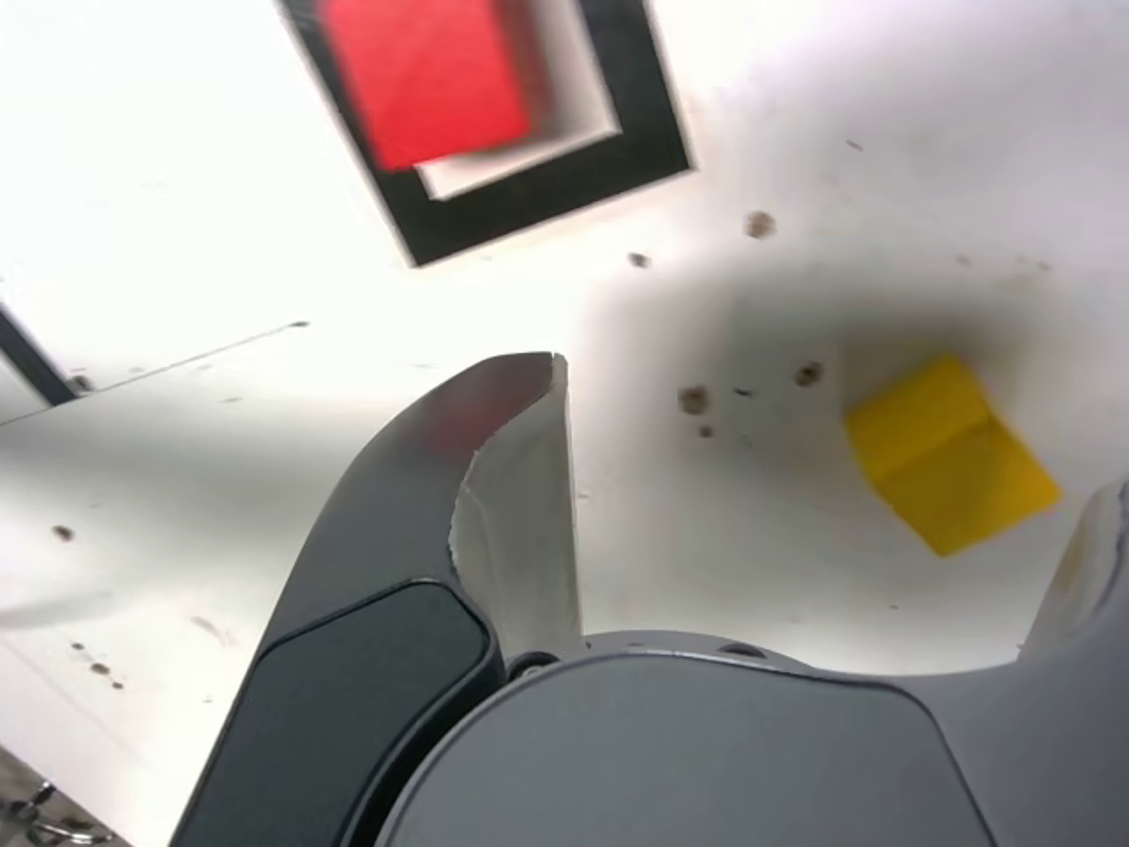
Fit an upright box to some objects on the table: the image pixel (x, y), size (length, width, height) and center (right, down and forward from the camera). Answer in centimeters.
yellow block: [932, 445], [4.1, 3.9, 4.1], [12.1, 0.8, 21.9] cm

